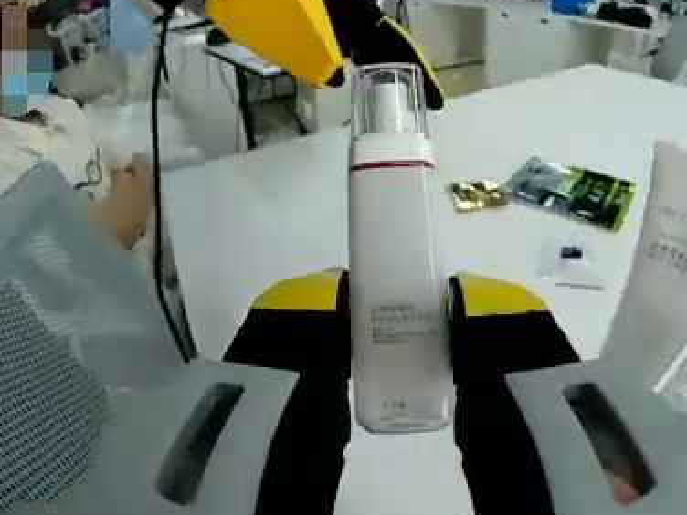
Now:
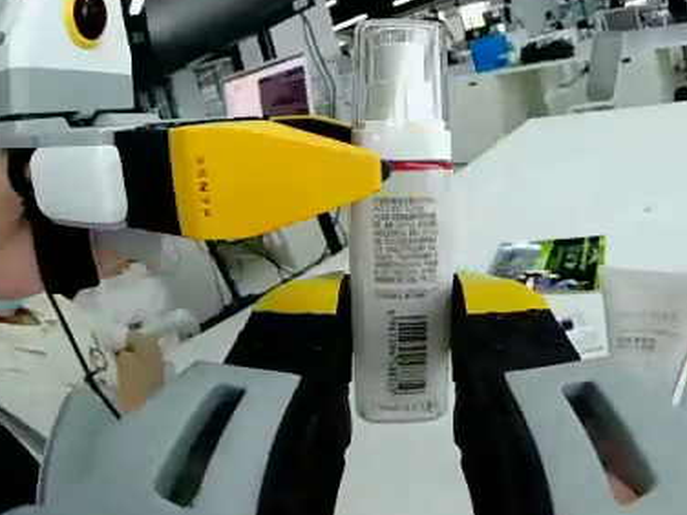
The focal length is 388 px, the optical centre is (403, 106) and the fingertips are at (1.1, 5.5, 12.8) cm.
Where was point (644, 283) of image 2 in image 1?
out of view
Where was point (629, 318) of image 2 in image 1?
[673, 221]
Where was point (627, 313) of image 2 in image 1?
[674, 212]
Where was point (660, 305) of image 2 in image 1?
out of view
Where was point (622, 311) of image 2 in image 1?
[669, 208]
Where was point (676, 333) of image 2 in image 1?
out of view
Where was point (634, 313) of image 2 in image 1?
[682, 216]
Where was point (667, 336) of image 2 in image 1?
out of view
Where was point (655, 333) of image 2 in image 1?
out of view
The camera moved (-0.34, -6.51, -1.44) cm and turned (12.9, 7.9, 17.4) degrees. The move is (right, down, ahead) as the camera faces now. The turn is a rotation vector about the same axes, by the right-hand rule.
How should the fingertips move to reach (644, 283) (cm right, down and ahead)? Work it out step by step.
Match in image 1: out of view, so can't triangulate
Estimated depth ≈ 14.9 cm
Right of the camera ≈ 11.8 cm
Down from the camera ≈ 8.8 cm
Offset = (right, down, depth) - fingertips = (11.8, 8.8, 14.9) - (1.1, 5.5, 12.8) = (10.7, 3.3, 2.1) cm
Between the fingers? no
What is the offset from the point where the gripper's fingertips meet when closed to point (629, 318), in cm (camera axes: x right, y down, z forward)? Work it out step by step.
Match in image 1: (673, 221)
Lens distortion: too large to triangulate
Estimated depth ≈ 15.3 cm
Right of the camera ≈ 11.7 cm
Down from the camera ≈ 11.0 cm
Offset = (right, down, depth) - fingertips = (11.7, 11.0, 15.3) - (1.1, 5.5, 12.8) = (10.6, 5.5, 2.5) cm
Between the fingers? no
